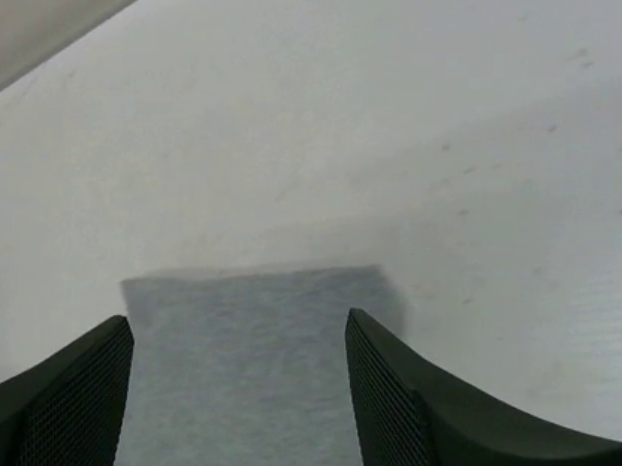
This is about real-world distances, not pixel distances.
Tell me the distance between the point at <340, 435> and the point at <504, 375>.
8.8 cm
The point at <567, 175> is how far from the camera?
Roughly 28.6 cm from the viewpoint.
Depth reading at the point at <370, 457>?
Maybe 12.3 cm.
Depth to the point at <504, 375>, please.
About 27.0 cm.
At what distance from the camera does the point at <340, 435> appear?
30.2 cm from the camera.
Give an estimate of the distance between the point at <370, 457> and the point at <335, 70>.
Roughly 30.7 cm in a straight line.
